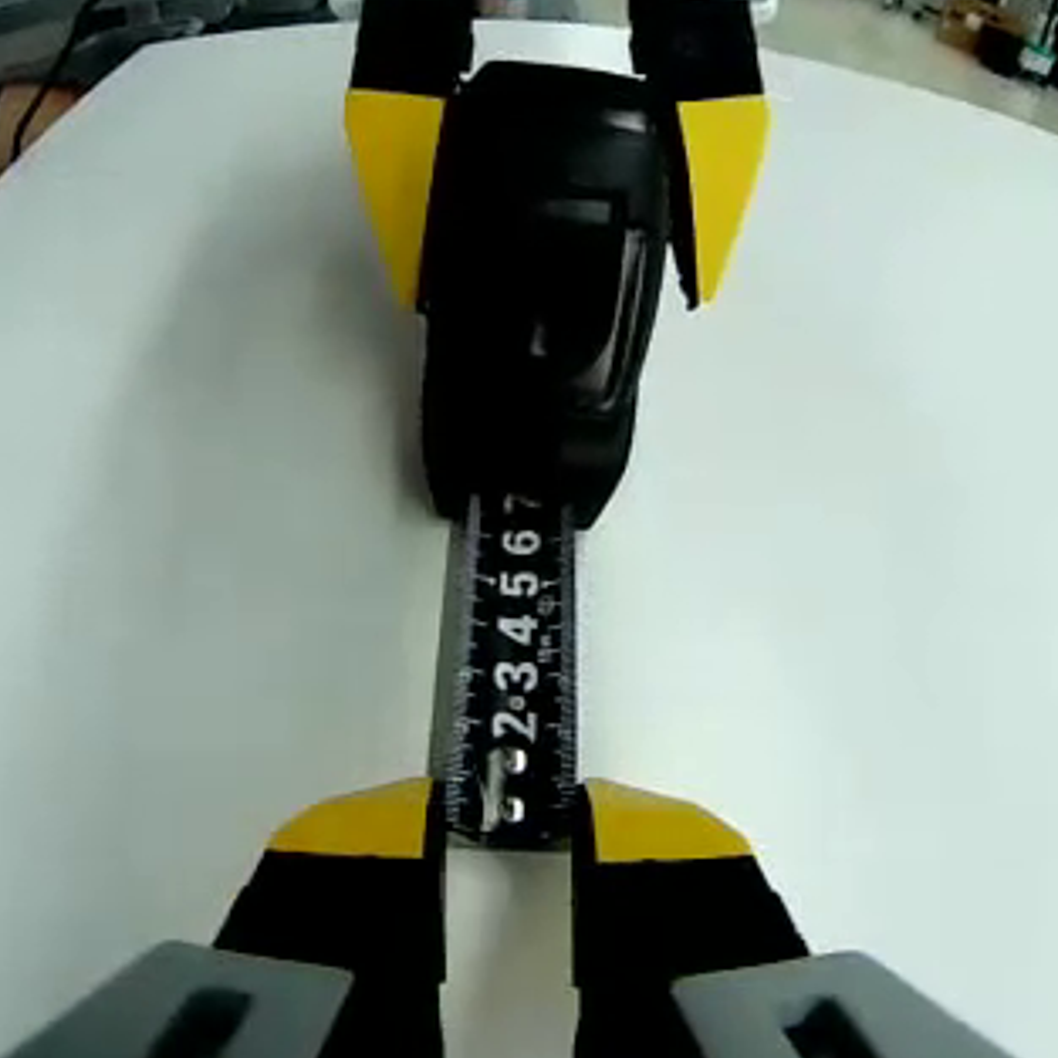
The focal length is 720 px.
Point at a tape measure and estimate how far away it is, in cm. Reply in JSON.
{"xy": [512, 620], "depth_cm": 13.4}
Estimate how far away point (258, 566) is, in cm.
15.6
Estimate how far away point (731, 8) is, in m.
0.126
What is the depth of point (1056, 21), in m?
2.997
